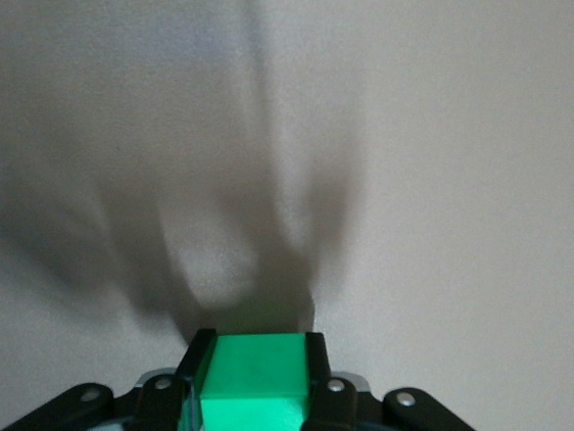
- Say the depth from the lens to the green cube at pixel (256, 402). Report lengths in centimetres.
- 12.1 cm
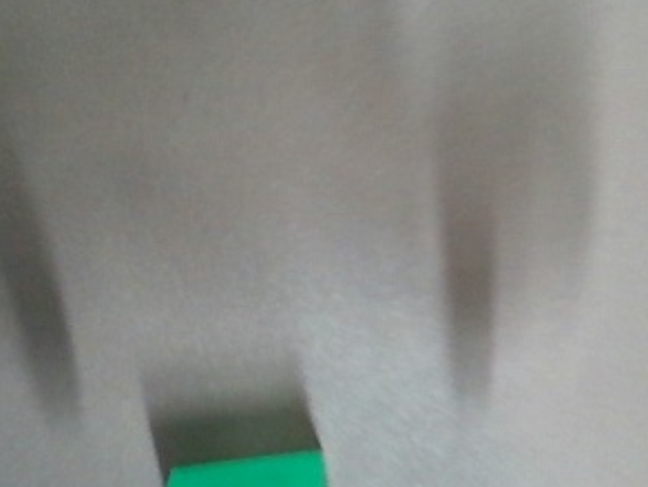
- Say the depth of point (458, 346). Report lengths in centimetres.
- 18.9 cm
